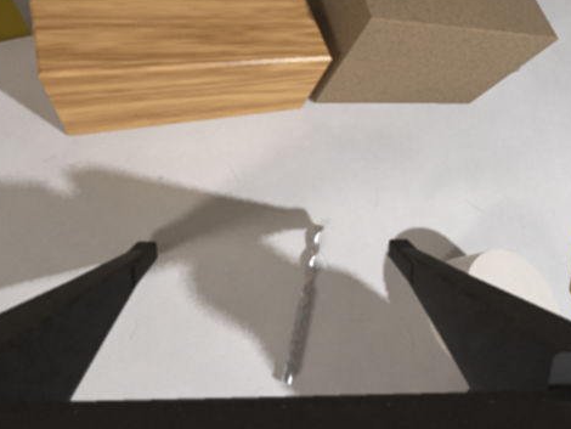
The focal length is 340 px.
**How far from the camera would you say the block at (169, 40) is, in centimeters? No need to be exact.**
~13 centimeters

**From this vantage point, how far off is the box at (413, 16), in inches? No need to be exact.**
~6 inches

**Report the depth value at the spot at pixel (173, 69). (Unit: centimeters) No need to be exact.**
~13 centimeters

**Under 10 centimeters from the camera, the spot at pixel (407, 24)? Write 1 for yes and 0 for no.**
0

